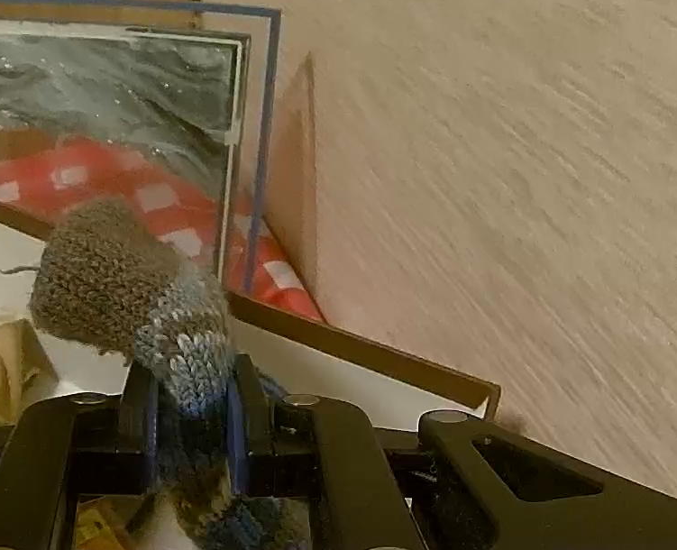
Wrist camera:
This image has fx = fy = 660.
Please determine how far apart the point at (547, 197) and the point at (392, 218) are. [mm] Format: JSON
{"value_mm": 112}
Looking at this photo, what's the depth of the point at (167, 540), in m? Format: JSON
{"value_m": 0.282}
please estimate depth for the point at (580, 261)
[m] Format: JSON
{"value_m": 0.211}
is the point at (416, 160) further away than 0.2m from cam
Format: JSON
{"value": true}
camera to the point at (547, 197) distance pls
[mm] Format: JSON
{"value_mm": 220}
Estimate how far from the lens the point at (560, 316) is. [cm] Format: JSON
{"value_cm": 22.6}
